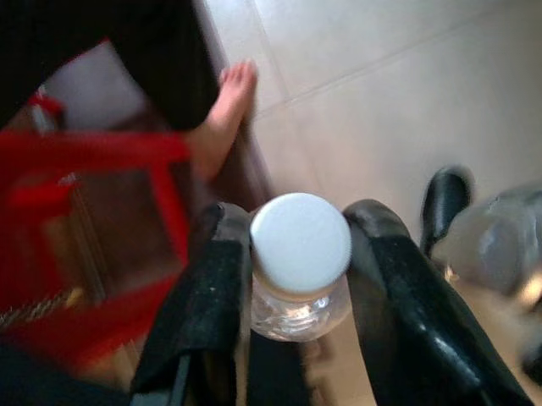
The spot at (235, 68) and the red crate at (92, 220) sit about 0.494 m from each other.
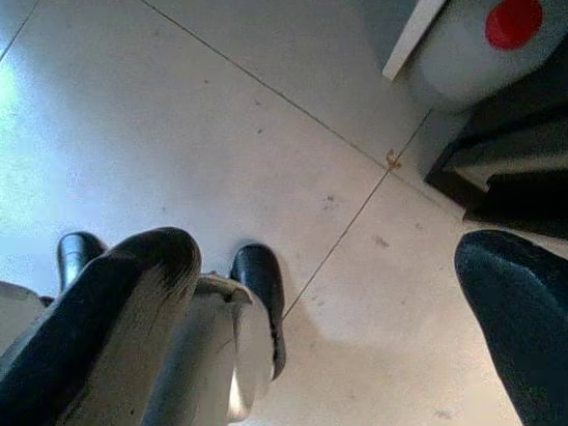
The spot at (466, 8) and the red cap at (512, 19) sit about 0.048 m from each other.
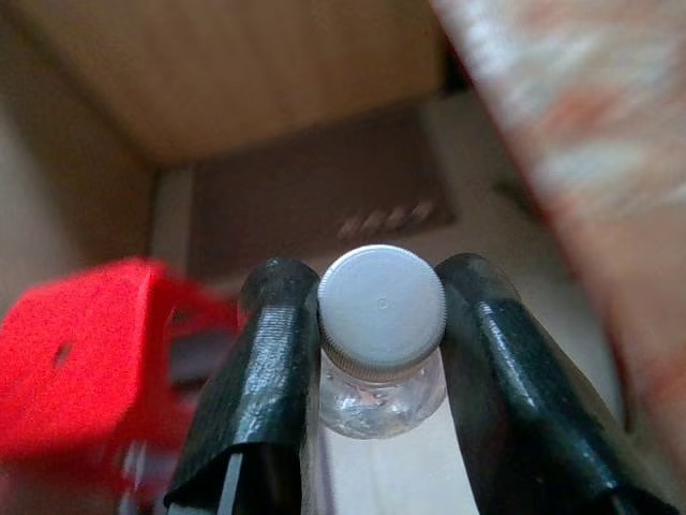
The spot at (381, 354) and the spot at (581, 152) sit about 0.270 m from each other.
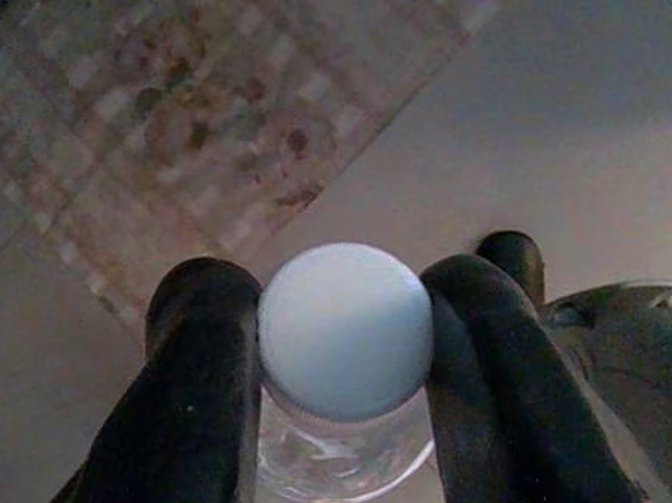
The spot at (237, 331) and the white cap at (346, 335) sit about 0.018 m from each other.
